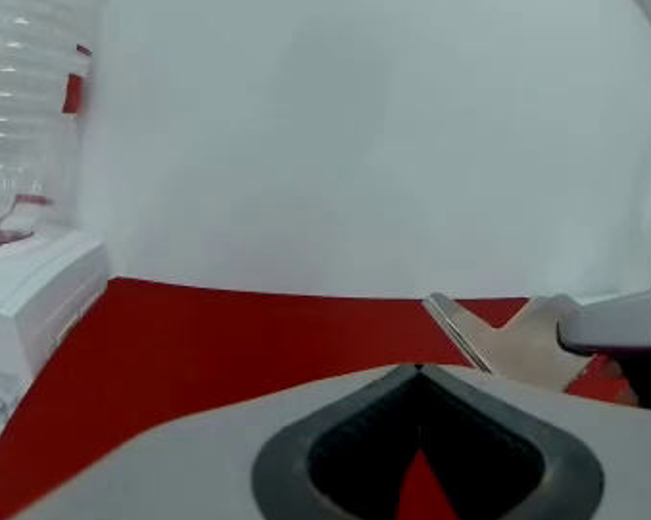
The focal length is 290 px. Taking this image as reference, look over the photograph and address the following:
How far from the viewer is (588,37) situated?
54.2 cm

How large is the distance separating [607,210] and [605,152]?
26.6 cm

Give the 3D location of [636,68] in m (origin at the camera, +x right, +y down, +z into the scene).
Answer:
(1.280, -0.830, 0.602)

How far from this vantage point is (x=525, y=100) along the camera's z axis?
605 millimetres

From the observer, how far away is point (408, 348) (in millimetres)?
549

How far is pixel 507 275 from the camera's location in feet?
2.646

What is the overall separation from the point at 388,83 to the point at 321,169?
0.242 meters

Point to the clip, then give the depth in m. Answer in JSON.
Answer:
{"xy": [494, 334], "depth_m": 0.173}

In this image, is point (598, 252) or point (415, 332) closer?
point (415, 332)

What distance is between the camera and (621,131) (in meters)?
0.703

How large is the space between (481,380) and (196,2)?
70.7cm

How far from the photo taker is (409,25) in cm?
50.6

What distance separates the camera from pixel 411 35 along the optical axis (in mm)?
514

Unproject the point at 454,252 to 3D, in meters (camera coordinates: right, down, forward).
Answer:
(0.345, -0.016, 0.733)

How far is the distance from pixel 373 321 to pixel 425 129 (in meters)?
0.458

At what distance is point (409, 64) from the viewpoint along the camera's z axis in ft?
1.771

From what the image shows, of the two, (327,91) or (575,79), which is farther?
(575,79)
